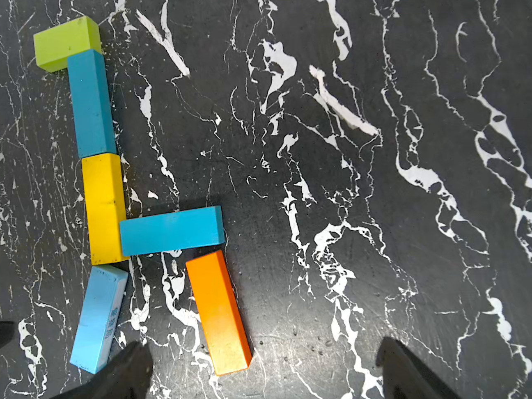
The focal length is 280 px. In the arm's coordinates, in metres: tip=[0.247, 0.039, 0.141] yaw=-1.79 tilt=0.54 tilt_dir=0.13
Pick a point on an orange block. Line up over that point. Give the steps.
Orange block: pixel (207, 269)
Going straight down, the gripper lands at: (300, 271)
Error right in the picture ≈ -0.074 m
Error up in the picture ≈ 0.001 m
Picture right, in the arm's axes = (cos(yaw), sin(yaw)) = (cos(-1.79), sin(-1.79)) = (-0.217, -0.976)
Picture up, in the arm's axes = (-sin(yaw), cos(yaw)) = (0.976, -0.217)
Move = error right × picture right + error up × picture up = -0.074 × (-0.217, -0.976) + 0.001 × (0.976, -0.217) = (0.017, 0.072) m
Goal = tip + move = (0.247, 0.039) + (0.017, 0.072) = (0.264, 0.111) m
Distance to move = √(0.017² + 0.072²) = 0.074 m
Lined up before moving (within 0.02 m)? 0.074 ≥ 0.02, so no
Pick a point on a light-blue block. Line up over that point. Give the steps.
Light-blue block: pixel (108, 278)
Going straight down, the gripper lands at: (300, 271)
Error right in the picture ≈ -0.167 m
Error up in the picture ≈ -0.011 m
Picture right, in the arm's axes = (cos(yaw), sin(yaw)) = (cos(-1.79), sin(-1.79)) = (-0.217, -0.976)
Picture up, in the arm's axes = (-sin(yaw), cos(yaw)) = (0.976, -0.217)
Move = error right × picture right + error up × picture up = -0.167 × (-0.217, -0.976) + (-0.011) × (0.976, -0.217) = (0.026, 0.165) m
Goal = tip + move = (0.247, 0.039) + (0.026, 0.165) = (0.273, 0.204) m
Distance to move = √(0.026² + 0.165²) = 0.167 m
Lined up before moving (within 0.02 m)? 0.167 ≥ 0.02, so no
